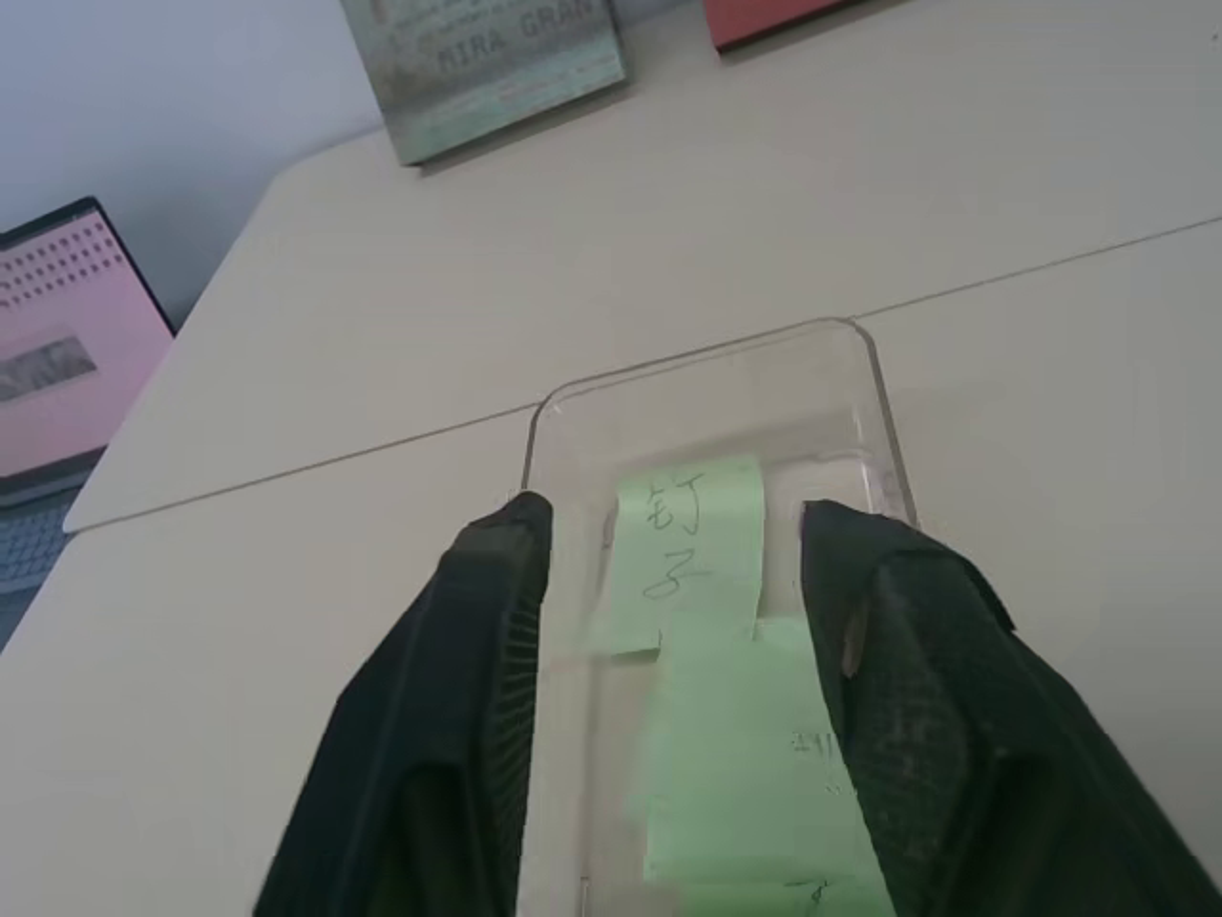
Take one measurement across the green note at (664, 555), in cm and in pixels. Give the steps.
Real span ≈ 4.8 cm
Edge pixels: (611, 555), (760, 555)
Span in the image = 760 - 611 = 149 px
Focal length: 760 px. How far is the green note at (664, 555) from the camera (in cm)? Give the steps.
Depth = focal length × real span / span in the image = 760 × 4.8 / 149 = 24.5 cm
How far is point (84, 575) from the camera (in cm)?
36.5
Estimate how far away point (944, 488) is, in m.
0.215
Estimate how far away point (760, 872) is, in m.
0.160
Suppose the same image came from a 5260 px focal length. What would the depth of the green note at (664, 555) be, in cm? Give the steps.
Depth = focal length × real span / span in the image = 5260 × 4.8 / 149 = 169.4 cm
